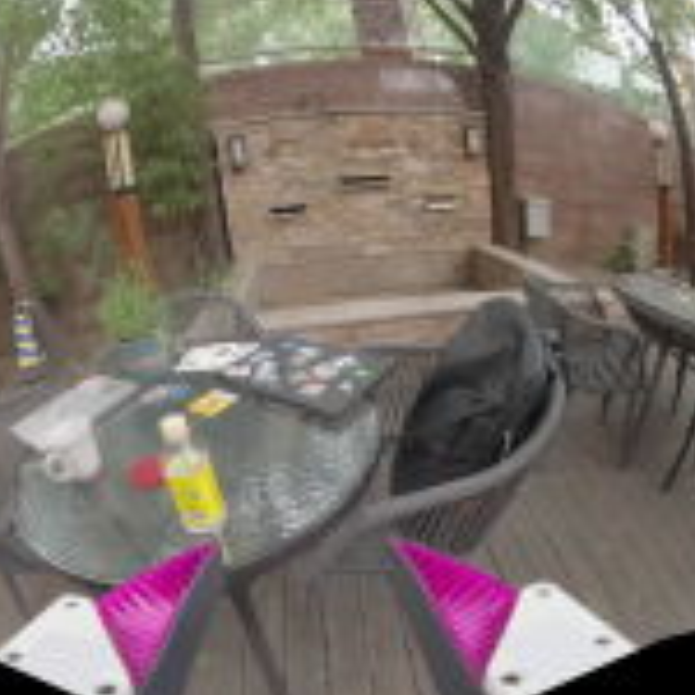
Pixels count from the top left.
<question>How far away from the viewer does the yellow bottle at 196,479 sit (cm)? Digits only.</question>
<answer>44.8</answer>
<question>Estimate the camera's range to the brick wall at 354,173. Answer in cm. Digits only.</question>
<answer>344.8</answer>
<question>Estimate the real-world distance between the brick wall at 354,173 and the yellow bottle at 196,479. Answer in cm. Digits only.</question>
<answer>348.0</answer>
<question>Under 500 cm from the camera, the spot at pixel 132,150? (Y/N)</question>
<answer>Y</answer>
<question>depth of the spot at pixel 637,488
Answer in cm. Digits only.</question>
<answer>137.6</answer>
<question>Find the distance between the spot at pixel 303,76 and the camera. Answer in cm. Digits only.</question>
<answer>303.3</answer>
